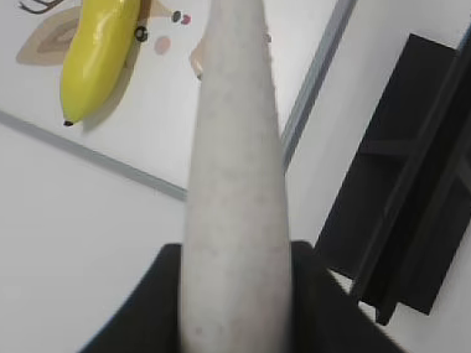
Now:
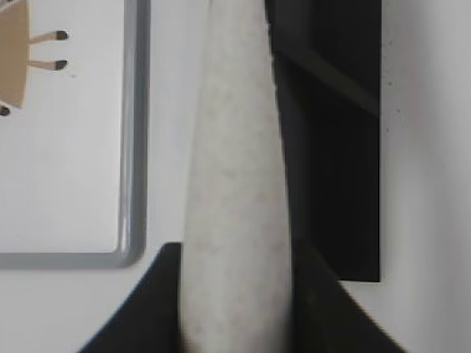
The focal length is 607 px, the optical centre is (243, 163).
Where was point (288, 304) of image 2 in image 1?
on the gripper
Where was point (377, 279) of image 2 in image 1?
[431, 314]
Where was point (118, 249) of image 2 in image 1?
hidden
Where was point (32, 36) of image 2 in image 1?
hidden
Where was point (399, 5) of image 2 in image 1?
out of view
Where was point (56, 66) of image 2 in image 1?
hidden
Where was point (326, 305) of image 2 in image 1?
on the gripper
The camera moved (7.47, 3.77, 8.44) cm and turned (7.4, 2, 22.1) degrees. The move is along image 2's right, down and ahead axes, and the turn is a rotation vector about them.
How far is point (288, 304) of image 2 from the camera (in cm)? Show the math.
Same point in image 1: it moves with the camera, so can't triangulate
Estimated depth ≈ 9.5 cm
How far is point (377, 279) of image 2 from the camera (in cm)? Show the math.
Same point in image 1: (431, 314)
Lens distortion: small
Without the rotation = (431, 314) rotated by (-7.4, -2, -22.1) degrees = (473, 315)
Shift in x = 473 - 377 = 96 px
Pixels from centre = 473 - 243 = 230 px
Depth = (focal length · move right - pixels from centre · move ahead) / shift = (607 · 7.47 - 230 · 8.44) / 96 = (4534.29 - 1941.2) / 96 = 2593.09 / 96 = 27.0 cm
